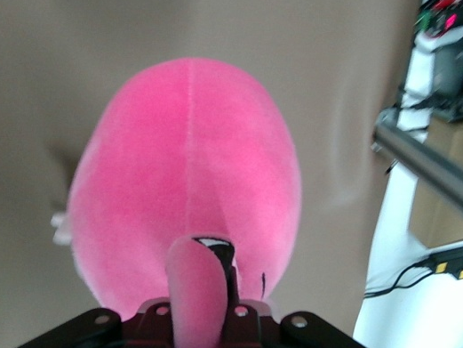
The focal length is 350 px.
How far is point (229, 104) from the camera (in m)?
0.184
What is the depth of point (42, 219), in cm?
58.3
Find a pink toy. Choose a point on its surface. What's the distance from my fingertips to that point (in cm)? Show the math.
Where the fingertips would meet: pixel (211, 300), depth ~ 16.4 cm
Pink toy: pixel (189, 157), depth ~ 17.1 cm
Forward = object depth - fingertip depth = 17.1 - 16.4 = 0.7 cm
Right of the fingertips ~ -1.1 cm
Down from the fingertips ~ -6.8 cm
Distance = sqrt(forward**2 + right**2 + down**2) = sqrt(0.7**2 + (-1.1)**2 + (-6.8)**2) = 6.9 cm
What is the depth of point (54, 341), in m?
0.102
